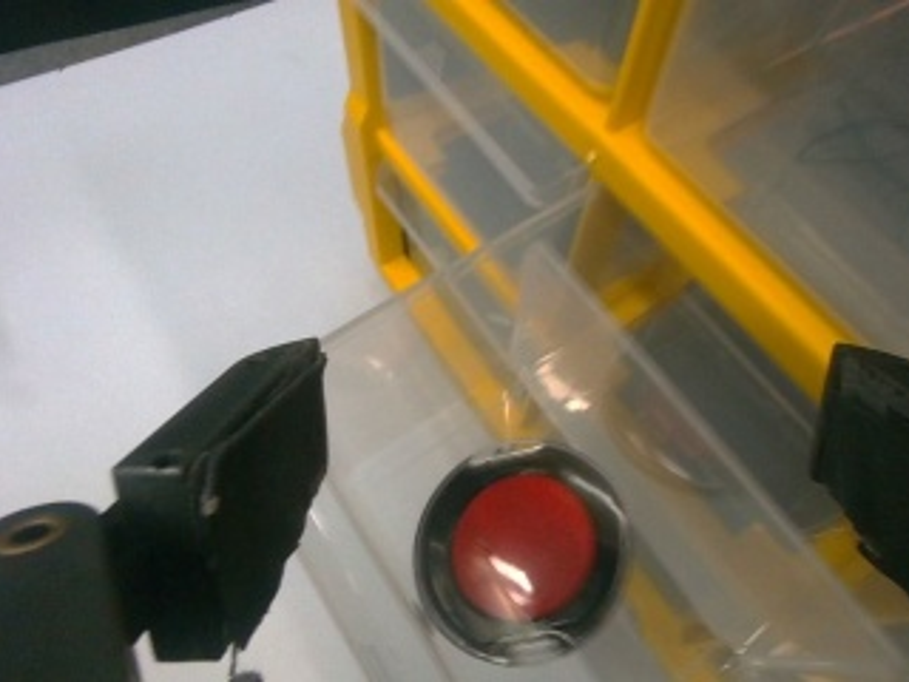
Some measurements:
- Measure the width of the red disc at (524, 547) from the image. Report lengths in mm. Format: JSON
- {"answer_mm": 42}
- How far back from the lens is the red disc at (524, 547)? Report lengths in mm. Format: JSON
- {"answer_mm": 180}
